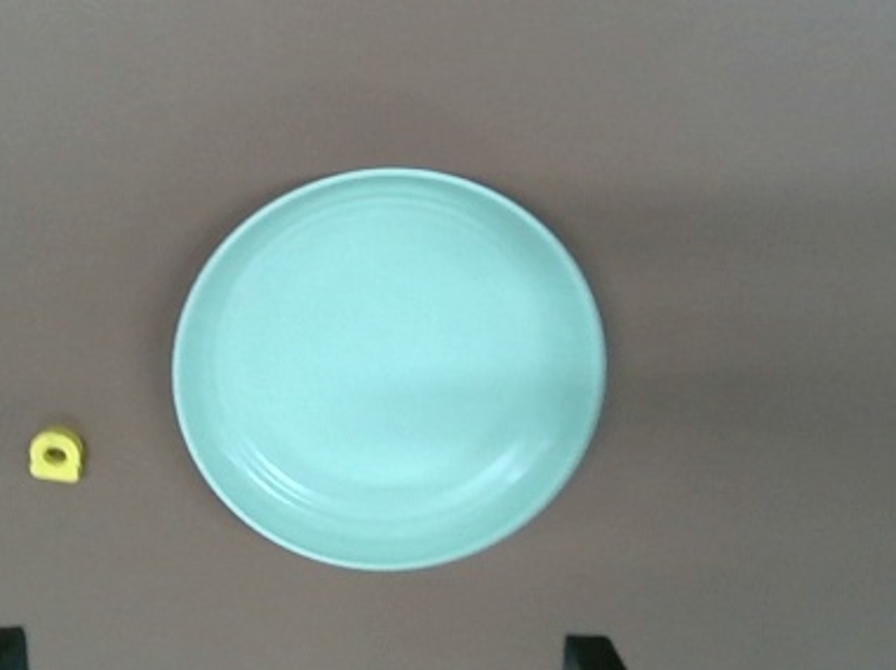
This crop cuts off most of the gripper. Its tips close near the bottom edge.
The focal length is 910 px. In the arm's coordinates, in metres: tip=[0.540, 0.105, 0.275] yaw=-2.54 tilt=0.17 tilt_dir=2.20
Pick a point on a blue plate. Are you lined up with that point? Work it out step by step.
Blue plate: pixel (391, 356)
Where the gripper would land: (330, 287)
Gap right in the image ≈ 0.028 m
Gap up in the image ≈ -0.035 m
Image right, in the arm's axes = (cos(yaw), sin(yaw)) = (cos(-2.54), sin(-2.54)) = (-0.824, -0.566)
Image up, in the arm's axes = (-sin(yaw), cos(yaw)) = (0.566, -0.824)
Move = gap right × image right + gap up × image up = 0.028 × (-0.824, -0.566) + (-0.035) × (0.566, -0.824) = (-0.043, 0.013) m
Target = tip + move = (0.540, 0.105) + (-0.043, 0.013) = (0.497, 0.118) m
Distance to move = √((-0.043)² + 0.013²) = 0.045 m
Lined up (within 0.02 m)? 0.045 ≥ 0.02, so no
